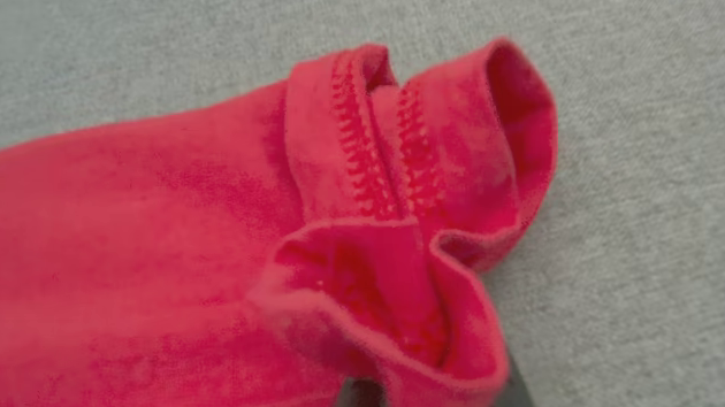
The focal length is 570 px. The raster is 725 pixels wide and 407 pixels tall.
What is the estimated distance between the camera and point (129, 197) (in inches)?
4.71

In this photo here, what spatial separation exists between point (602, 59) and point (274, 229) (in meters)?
0.088

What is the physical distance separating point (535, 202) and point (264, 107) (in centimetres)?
6.0

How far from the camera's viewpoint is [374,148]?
10.2cm

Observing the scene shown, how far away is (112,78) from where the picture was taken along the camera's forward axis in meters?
0.167

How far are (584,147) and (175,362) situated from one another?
0.090 metres

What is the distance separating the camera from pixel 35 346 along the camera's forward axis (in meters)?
0.099

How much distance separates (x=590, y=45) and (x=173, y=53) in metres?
0.114

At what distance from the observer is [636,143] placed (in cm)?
11.6

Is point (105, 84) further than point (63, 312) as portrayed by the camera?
Yes

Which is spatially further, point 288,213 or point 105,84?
point 105,84

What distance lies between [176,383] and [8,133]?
0.104 meters

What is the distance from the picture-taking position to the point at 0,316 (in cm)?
10.7

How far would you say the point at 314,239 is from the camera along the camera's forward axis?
0.275 feet

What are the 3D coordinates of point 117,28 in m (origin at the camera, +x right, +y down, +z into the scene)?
(-0.075, -0.054, 0.187)

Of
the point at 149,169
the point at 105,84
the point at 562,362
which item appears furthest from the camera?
the point at 105,84

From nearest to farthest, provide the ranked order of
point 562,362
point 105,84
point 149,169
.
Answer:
point 562,362 < point 149,169 < point 105,84

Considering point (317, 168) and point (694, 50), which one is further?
point (694, 50)

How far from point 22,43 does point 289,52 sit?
3.81 inches

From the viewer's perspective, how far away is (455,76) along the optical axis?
0.101 metres

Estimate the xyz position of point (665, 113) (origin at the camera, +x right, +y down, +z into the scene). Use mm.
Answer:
(66, -20, 120)

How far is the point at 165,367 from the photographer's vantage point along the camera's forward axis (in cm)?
9.5

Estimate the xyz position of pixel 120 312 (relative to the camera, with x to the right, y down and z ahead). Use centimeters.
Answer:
(-4.3, 2.0, 10.4)
